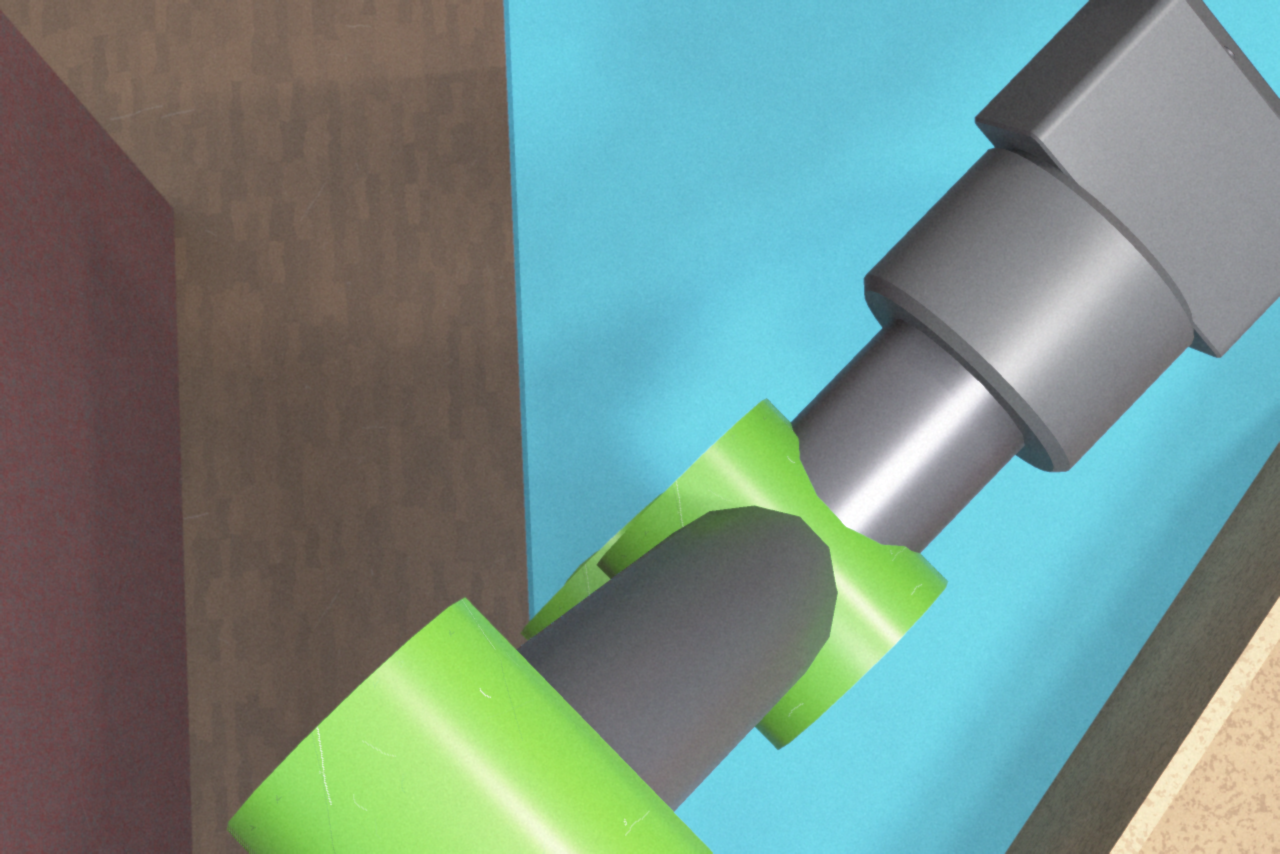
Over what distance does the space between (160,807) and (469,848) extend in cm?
119.1

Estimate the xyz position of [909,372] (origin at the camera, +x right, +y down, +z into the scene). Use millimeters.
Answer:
(69, -14, 693)

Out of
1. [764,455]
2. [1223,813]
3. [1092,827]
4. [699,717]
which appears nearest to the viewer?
[699,717]

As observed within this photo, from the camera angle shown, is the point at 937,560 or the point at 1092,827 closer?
the point at 1092,827

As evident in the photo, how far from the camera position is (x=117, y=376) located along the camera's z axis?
5.091ft

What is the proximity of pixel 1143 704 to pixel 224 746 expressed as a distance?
95.8 centimetres

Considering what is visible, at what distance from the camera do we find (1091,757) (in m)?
0.944

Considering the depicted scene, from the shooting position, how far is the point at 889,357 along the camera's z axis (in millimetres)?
697

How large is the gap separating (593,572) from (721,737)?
0.221 metres

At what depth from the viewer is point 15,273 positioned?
128.5 cm

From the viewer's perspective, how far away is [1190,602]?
0.958 meters

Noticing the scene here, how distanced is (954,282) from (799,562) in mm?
83

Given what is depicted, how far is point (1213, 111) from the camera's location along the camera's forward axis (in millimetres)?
697

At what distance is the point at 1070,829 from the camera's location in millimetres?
896

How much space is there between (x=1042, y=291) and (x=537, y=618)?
211 millimetres

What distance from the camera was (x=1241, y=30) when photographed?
1.015 m

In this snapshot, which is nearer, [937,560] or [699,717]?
[699,717]

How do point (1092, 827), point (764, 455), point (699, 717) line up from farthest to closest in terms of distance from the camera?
1. point (1092, 827)
2. point (764, 455)
3. point (699, 717)

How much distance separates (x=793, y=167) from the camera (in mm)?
1007

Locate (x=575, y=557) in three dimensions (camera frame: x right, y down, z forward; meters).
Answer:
(-0.024, 0.048, 0.991)

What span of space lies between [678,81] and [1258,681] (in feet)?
1.003

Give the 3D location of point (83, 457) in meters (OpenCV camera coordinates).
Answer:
(-0.294, 0.016, 1.437)

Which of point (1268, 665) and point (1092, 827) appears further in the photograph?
point (1268, 665)
